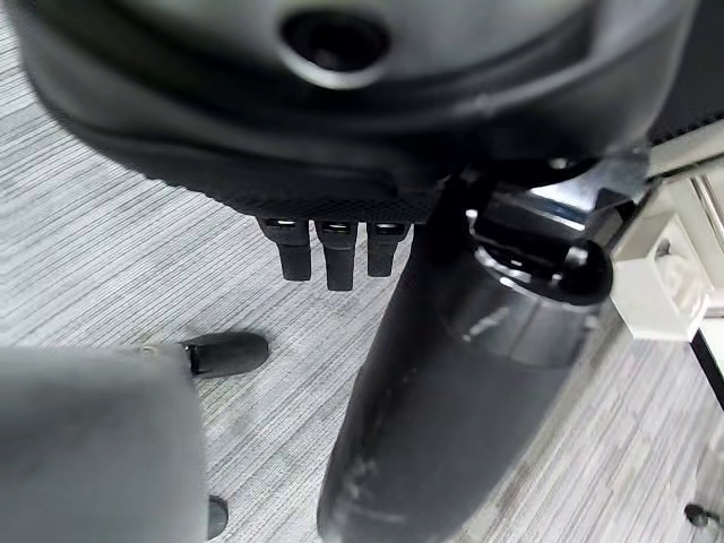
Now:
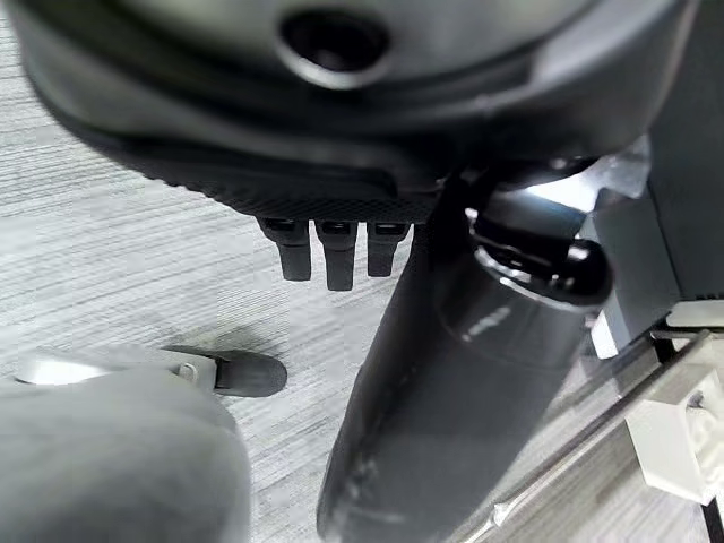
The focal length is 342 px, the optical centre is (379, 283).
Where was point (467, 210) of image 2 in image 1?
on the gripper
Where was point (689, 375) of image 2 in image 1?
[650, 226]
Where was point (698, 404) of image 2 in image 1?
[666, 251]
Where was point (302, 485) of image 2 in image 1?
[320, 432]
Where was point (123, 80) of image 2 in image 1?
on the gripper
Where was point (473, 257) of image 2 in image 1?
on the gripper
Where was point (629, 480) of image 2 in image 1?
[618, 339]
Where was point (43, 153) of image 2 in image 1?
out of view
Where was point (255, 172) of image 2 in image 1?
on the gripper
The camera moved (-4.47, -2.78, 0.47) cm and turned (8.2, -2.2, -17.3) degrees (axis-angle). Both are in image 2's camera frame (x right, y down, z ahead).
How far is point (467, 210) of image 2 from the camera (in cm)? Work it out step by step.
Same point in image 1: it moves with the camera, so can't triangulate
Depth ≈ 7.2 cm
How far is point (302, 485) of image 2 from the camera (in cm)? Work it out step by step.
Same point in image 1: (320, 432)
Lens distortion: small
Without the rotation = (320, 432) rotated by (-8.2, 2.2, 17.3) degrees = (278, 467)
Shift in x = 278 − 302 = -24 px
Pixels from centre = 278 − 379 = -101 px
Depth = (focal length × move right − pixels from centre × move ahead) ÷ shift = (342 × (-4.47) − (-101) × 0.47) ÷ (-24) = (-1528.74 − (-47.47)) ÷ (-24) = -1481.27 ÷ (-24) = 61.7 cm
